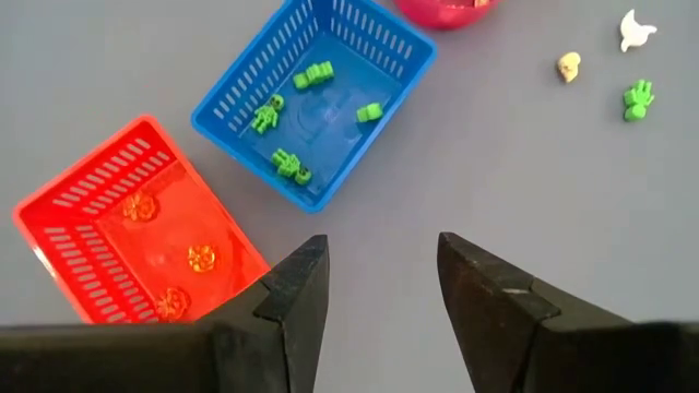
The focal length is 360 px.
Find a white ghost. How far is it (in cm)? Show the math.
Pixel: (635, 32)
Edges: (621, 22), (644, 44)
Size in the image = √((644 - 621)² + (44 - 22)²) = 32 px
Physical size ≈ 2.8 cm
Distance = focal length × physical size / size in the image = 360 × 2.8 / 32 = 31.5 cm
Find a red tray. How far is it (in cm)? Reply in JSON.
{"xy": [113, 255], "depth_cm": 28.1}
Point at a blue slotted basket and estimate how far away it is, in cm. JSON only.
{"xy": [345, 32], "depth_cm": 29.7}
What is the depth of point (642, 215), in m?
0.296
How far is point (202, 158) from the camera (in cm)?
29.9
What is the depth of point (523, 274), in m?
0.076
